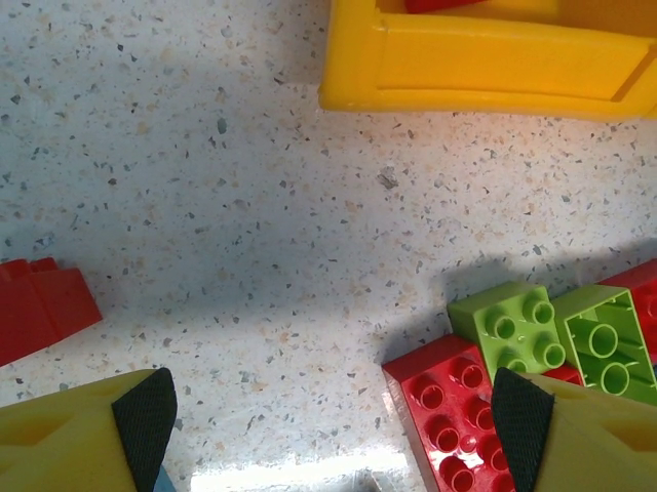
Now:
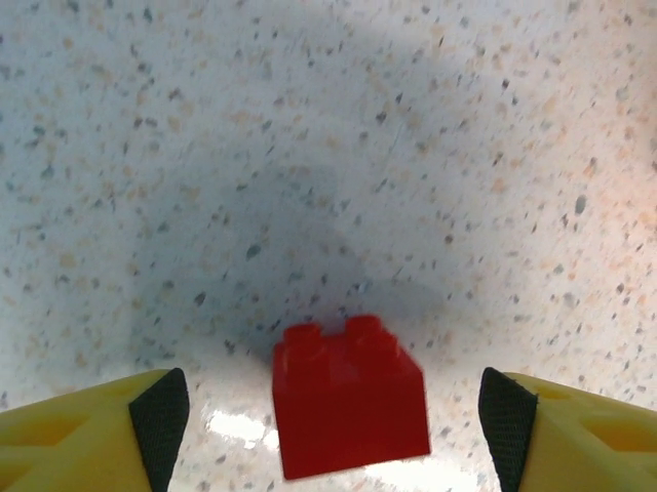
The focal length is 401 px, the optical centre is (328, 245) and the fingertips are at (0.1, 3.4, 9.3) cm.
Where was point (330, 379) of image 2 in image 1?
out of view
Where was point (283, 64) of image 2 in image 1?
out of view
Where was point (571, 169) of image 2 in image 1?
[203, 100]
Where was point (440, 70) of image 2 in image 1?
[57, 49]
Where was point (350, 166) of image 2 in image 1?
[2, 144]
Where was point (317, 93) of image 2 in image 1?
out of view
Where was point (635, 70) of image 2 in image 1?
[231, 11]
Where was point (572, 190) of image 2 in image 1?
[210, 116]
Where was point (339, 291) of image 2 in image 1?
[25, 249]
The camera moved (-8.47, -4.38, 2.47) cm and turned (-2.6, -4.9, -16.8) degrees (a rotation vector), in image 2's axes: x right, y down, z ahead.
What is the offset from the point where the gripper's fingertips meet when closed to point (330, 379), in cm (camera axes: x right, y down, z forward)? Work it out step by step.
Same point in image 1: out of view, so can't triangulate
Estimated depth ≈ 8.2 cm
Right of the camera = (x − centre x) × depth / focal length = (330 − 328) × 8.2 / 401 = 0.0 cm
Down from the camera = (y − centre y) × depth / focal length = (379 − 245) × 8.2 / 401 = 2.7 cm
Offset = (right, down, depth) − fingertips = (0.0, 2.7, 8.2) − (0.1, 3.4, 9.3) = (-0.1, -0.7, -1.1) cm
Between the fingers? maybe
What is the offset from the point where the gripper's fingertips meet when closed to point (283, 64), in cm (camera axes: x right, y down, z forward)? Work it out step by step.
Same point in image 1: out of view, so can't triangulate
Estimated depth ≈ 10.2 cm
Right of the camera = (x − centre x) × depth / focal length = (283 − 328) × 10.2 / 401 = -1.1 cm
Down from the camera = (y − centre y) × depth / focal length = (64 − 245) × 10.2 / 401 = -4.6 cm
Offset = (right, down, depth) − fingertips = (-1.1, -4.6, 10.2) − (0.1, 3.4, 9.3) = (-1.2, -8.0, 0.9) cm
Between the fingers? no
